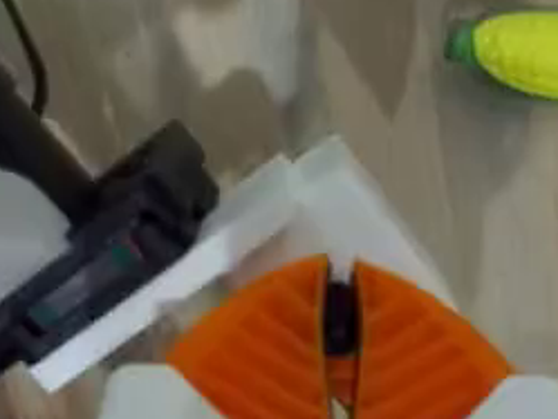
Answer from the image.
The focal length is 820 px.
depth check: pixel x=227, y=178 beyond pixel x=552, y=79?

Yes.

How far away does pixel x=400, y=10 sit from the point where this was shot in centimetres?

33.7

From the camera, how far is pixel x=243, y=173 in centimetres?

36.1

